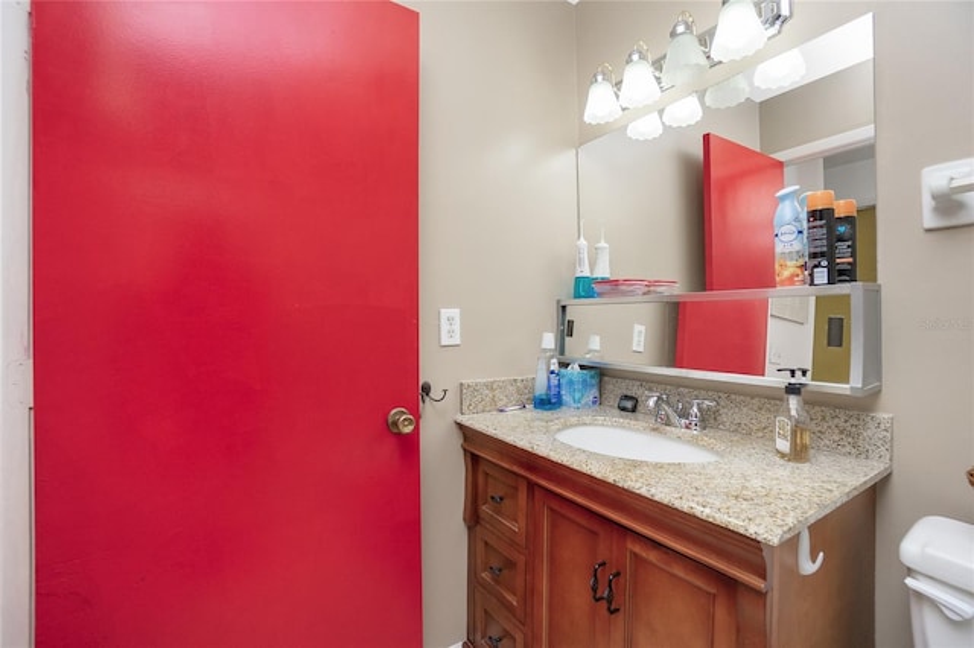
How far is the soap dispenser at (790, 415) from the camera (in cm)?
98.3
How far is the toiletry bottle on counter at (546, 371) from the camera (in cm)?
157.1
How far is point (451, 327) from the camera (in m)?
1.456
